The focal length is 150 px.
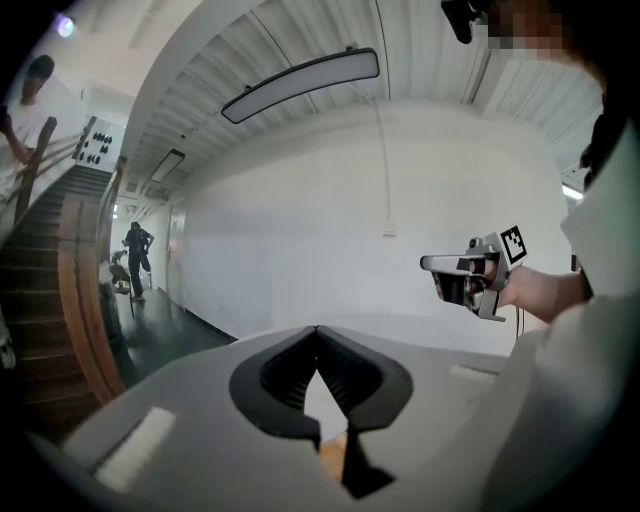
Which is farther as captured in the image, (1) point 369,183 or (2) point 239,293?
(2) point 239,293

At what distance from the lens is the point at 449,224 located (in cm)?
84.2

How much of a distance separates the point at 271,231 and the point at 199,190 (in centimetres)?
179.0

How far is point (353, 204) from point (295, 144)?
0.912m

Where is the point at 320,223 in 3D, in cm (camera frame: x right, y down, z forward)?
(2.0, -24.5, 119.1)

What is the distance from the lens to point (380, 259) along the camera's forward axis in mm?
1017

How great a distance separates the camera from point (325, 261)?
1165 mm

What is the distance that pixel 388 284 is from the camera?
988mm

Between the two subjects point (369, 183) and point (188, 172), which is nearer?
point (369, 183)

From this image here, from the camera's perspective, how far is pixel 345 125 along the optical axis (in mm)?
1141

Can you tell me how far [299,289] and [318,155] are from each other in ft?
3.941

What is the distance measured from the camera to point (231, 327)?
1.553 m

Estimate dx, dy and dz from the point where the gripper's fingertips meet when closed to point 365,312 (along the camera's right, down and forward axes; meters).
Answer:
(0.340, 0.376, 0.926)

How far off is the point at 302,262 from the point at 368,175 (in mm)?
875

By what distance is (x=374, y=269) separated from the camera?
40.52 inches

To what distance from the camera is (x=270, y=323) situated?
1338mm

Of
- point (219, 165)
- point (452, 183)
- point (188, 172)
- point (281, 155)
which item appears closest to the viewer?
point (452, 183)

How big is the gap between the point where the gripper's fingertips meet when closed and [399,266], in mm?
1022

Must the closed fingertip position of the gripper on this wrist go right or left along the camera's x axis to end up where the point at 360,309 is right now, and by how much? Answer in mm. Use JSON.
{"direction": "right", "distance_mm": 305}

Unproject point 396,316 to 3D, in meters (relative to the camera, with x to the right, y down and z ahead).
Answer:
(0.543, 0.433, 0.931)

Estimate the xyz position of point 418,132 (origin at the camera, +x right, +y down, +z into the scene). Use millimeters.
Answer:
(834, -1011, 910)

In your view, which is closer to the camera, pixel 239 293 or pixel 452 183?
pixel 452 183

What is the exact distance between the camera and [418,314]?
0.896m

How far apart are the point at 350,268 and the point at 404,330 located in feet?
1.794

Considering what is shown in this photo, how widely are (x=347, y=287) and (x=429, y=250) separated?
63.8 cm

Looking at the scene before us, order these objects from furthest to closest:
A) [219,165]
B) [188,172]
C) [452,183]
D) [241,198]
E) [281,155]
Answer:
1. [188,172]
2. [219,165]
3. [241,198]
4. [281,155]
5. [452,183]

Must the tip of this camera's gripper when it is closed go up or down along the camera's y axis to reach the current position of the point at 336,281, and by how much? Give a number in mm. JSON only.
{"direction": "down", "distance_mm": 156}
